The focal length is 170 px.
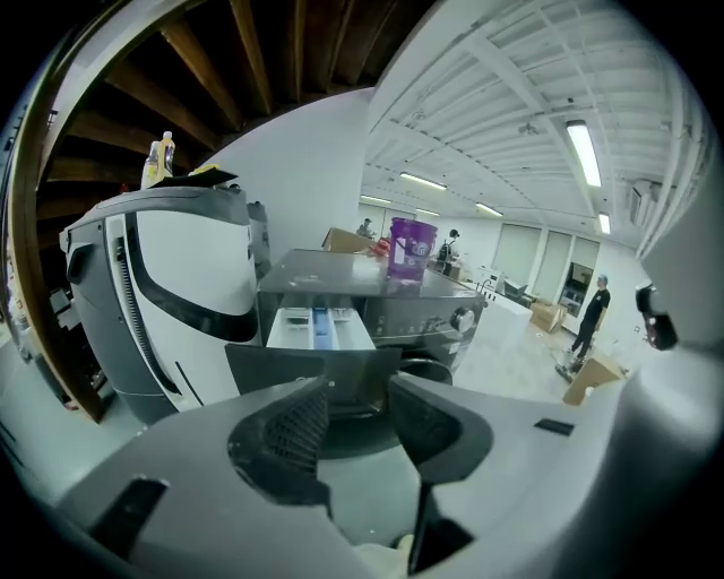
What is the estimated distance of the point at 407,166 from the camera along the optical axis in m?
3.39

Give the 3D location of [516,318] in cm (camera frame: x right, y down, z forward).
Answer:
(245.1, 42.8, 210.7)

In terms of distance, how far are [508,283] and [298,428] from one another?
5.36m

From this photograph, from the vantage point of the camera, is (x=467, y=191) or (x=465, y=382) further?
(x=467, y=191)

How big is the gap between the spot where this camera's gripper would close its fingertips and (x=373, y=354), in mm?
73

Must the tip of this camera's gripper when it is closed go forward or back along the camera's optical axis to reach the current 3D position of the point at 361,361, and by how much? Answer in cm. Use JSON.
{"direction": "forward", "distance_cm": 7.1}

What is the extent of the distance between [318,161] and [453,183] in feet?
12.44

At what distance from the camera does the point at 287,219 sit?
58.23 inches

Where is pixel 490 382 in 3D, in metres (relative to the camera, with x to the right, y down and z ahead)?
(1.491, 1.053, 1.534)

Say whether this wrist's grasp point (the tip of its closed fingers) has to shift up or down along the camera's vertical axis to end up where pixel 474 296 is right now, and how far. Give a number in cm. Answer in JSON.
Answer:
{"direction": "up", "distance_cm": 3.7}

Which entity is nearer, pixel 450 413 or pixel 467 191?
pixel 450 413

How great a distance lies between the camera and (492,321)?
2.50 m

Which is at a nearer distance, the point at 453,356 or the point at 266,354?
the point at 266,354

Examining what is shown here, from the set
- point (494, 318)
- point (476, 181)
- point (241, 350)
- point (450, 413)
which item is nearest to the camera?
point (450, 413)

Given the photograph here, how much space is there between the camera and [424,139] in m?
2.17

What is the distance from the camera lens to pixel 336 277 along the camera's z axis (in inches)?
16.63

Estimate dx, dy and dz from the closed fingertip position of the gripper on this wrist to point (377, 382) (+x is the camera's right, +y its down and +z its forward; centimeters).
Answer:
(1.3, 5.9, 8.4)

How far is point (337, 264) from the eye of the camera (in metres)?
0.58

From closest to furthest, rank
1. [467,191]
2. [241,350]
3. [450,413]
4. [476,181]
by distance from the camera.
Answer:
[450,413] → [241,350] → [476,181] → [467,191]

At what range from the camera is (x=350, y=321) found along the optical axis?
0.34 meters

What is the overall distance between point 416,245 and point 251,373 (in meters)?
0.55

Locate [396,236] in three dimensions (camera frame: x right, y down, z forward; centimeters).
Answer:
(12.7, -19.0, 57.2)

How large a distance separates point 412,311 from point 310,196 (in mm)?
1574

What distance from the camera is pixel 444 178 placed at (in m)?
3.42

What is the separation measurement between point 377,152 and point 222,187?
3740 mm

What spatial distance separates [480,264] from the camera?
15.798 ft

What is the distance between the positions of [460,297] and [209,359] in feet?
2.56
